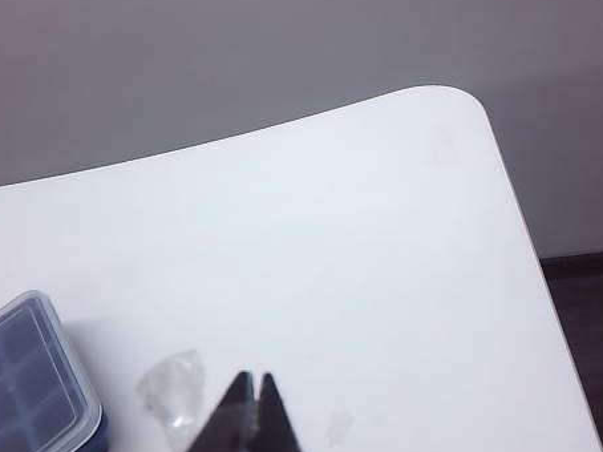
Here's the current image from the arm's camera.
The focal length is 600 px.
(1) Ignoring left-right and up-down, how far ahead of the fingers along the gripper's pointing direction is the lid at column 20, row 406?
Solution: 13.5 centimeters.
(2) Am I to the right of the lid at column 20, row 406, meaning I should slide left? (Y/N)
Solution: Y.
